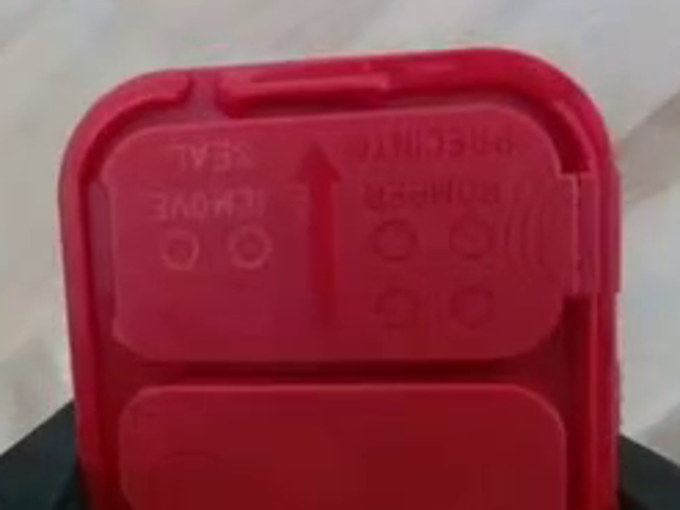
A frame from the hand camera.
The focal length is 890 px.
What is the distance between the camera and the red cube @ (337, 398)?
A) 7.4 centimeters B) 2.8 centimeters C) 4.6 centimeters
A
Is pixel (620, 89) nearer the camera than pixel (458, 257), or is it the reverse?
A) pixel (620, 89) B) pixel (458, 257)
B
camera to pixel (527, 4) distance pls
A) 16.9 centimeters B) 36.6 centimeters
A
Can you tell how far pixel (312, 144) is from the camera?
A) 7.3 centimeters B) 13.6 centimeters C) 25.3 centimeters
A
Is pixel (496, 139) less than 3.7 centimeters away from where the picture was taken?
A) No B) Yes
A
What's the distance to pixel (108, 106) from the camera position?
A) 7.5 centimeters B) 1.8 centimeters C) 3.7 centimeters
A
